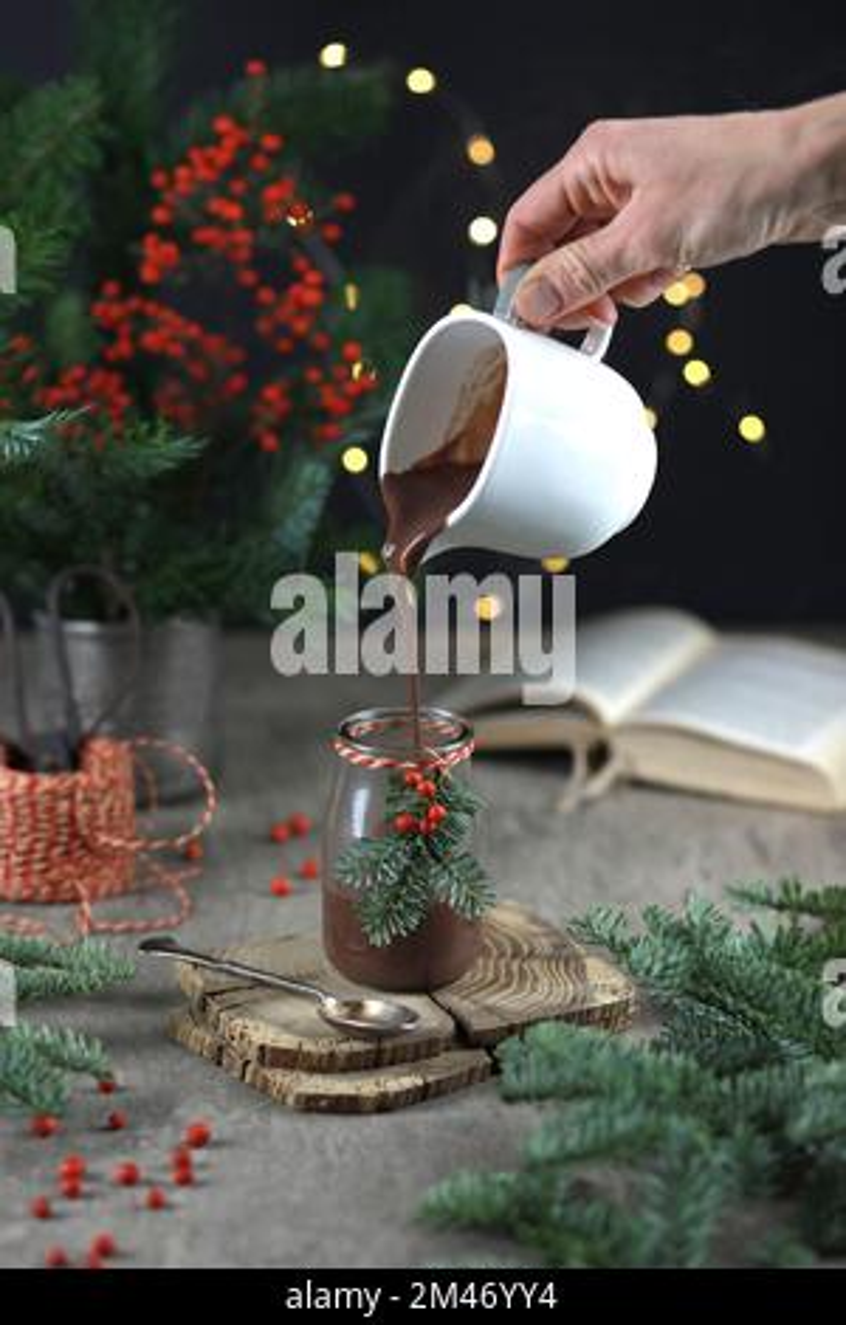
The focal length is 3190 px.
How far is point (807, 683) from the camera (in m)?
1.634
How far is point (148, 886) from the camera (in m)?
1.434
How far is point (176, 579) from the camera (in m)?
1.489
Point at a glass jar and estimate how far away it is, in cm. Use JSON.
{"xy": [384, 830], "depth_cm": 124.3}
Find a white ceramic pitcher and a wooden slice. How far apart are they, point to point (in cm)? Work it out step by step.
White ceramic pitcher: at (534, 441), depth ≈ 119.3 cm
Wooden slice: at (339, 1081), depth ≈ 119.9 cm
Gap in the image plane ≈ 25.1 cm
Depth gap = 119.9 - 119.3 = 0.6 cm
Total distance = √(gap in the image plane² + depth gap²) = √(25.1² + 0.6²) = 25.1 cm
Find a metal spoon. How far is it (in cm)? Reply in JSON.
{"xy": [328, 1005], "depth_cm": 122.8}
